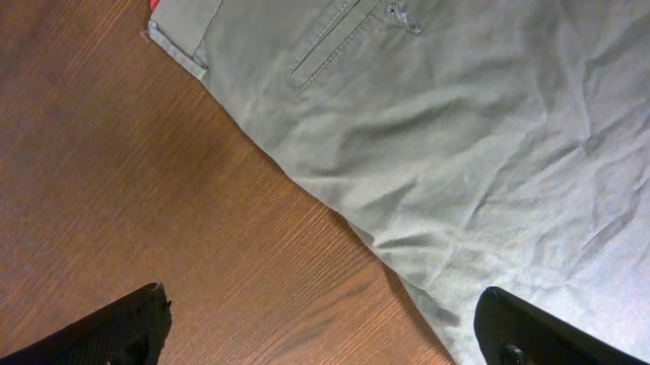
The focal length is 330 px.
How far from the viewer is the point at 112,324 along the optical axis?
70 millimetres

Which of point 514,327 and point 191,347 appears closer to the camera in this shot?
point 514,327

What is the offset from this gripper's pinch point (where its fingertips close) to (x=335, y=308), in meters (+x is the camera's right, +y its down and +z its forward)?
(0.011, 0.063, 0.157)

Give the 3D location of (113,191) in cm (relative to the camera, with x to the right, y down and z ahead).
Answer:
(-16.4, 0.8, 25.7)

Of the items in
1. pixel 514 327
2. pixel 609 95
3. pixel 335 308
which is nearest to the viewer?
pixel 514 327

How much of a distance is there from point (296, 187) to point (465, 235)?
12.1cm

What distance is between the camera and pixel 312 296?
0.253 m

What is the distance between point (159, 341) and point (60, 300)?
0.250 metres

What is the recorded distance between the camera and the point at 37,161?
26.0 cm

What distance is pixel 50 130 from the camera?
10.11 inches

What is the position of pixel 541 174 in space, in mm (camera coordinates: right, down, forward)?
(136, -4, 203)

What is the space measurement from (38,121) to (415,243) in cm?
30.2

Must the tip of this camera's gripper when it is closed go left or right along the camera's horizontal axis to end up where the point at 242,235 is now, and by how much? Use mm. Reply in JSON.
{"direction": "left", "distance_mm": 61}

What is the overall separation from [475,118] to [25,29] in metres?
0.337

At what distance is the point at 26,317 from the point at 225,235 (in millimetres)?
186

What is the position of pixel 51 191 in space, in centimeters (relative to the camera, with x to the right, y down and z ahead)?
(-21.6, 0.8, 26.1)

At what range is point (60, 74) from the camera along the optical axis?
0.829 feet

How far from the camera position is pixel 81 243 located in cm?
26.2

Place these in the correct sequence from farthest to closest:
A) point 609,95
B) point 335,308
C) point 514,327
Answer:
point 335,308 → point 609,95 → point 514,327

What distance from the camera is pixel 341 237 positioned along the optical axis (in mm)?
248

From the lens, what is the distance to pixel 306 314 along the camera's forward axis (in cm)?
25.4

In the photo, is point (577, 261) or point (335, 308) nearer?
point (577, 261)

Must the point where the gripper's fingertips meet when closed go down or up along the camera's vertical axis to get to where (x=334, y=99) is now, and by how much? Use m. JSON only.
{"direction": "up", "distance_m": 0.089}

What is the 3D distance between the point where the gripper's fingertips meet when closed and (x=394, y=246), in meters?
0.135

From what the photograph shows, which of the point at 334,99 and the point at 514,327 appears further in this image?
the point at 334,99

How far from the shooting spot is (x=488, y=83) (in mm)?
203

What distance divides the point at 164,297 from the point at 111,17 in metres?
0.248
